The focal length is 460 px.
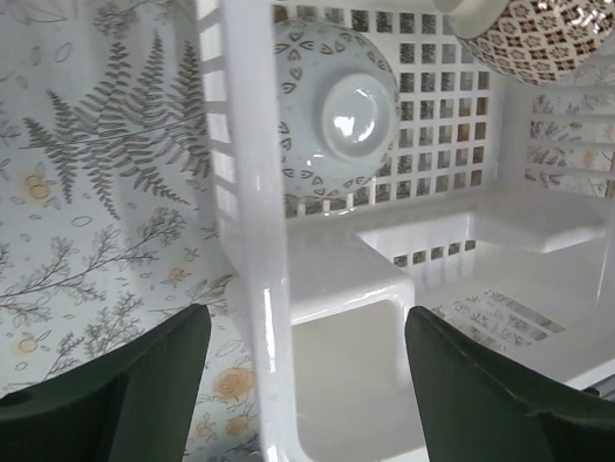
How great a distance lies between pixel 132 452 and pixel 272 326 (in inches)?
3.75

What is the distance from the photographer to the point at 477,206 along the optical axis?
37.6cm

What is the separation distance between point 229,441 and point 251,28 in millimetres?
313

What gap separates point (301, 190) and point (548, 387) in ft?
0.694

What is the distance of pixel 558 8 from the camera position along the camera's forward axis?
20.3cm

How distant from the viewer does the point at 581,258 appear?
337mm

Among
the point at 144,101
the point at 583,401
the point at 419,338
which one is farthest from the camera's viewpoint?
the point at 144,101

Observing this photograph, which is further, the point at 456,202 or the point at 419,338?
the point at 456,202

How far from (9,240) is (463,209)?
31.8cm

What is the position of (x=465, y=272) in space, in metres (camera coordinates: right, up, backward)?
(0.141, -0.037, -0.403)

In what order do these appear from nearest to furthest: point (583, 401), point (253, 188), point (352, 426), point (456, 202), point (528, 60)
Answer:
point (583, 401), point (253, 188), point (528, 60), point (352, 426), point (456, 202)

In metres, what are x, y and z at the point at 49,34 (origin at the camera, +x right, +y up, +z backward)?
(-0.135, 0.102, -0.243)

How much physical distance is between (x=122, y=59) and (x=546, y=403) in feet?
0.882

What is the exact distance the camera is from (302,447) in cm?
21.8

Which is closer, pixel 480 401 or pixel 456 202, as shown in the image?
pixel 480 401

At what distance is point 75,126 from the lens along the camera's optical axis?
0.845 feet

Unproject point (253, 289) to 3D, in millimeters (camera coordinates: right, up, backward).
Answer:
(-20, -22, -171)

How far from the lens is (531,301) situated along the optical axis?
14.64 inches

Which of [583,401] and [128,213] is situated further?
[128,213]

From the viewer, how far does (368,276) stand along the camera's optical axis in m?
0.261

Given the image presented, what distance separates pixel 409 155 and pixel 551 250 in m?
0.124

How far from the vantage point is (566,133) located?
346 millimetres

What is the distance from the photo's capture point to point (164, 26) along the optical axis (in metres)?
0.267
